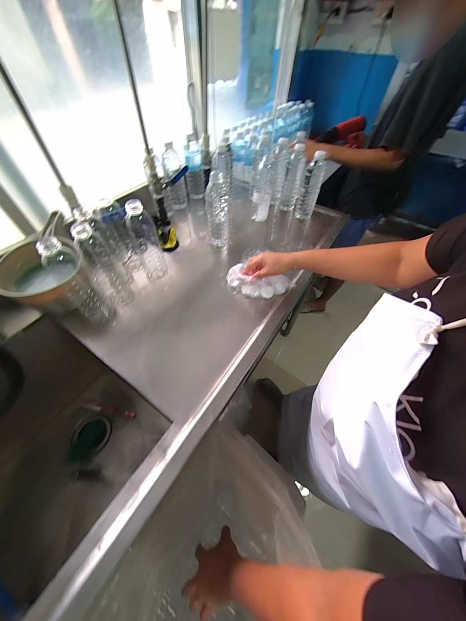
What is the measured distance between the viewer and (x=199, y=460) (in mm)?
458

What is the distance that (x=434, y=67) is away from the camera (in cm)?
63.6

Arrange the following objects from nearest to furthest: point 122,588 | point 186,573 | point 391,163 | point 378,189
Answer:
1. point 122,588
2. point 186,573
3. point 391,163
4. point 378,189

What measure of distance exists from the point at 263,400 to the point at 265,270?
88.7 centimetres

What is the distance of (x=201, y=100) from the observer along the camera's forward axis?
838mm

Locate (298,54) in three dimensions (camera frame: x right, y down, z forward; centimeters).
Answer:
(34.0, -132.9, 112.9)

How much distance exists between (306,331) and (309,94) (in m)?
1.43

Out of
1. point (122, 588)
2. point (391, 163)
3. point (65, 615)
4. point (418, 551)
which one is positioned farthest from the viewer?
point (391, 163)

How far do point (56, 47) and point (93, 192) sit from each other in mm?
541

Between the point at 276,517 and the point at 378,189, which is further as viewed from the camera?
the point at 378,189

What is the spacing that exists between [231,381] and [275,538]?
0.30 meters

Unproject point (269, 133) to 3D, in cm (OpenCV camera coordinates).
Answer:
(17.1, -83.6, 102.5)

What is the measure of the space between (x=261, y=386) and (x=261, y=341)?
0.78m

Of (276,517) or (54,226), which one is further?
(54,226)

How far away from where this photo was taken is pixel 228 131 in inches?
36.11

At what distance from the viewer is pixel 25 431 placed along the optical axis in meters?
0.69

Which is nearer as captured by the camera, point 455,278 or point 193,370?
point 455,278

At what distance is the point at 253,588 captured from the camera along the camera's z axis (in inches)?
12.72

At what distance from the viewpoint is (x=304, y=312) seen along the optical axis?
162.7cm

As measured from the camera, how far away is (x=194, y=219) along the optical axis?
939 mm

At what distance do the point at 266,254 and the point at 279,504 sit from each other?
0.53 metres

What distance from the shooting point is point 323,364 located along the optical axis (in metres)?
1.62

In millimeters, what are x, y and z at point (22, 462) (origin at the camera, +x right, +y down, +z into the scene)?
(-629, 455, 651)
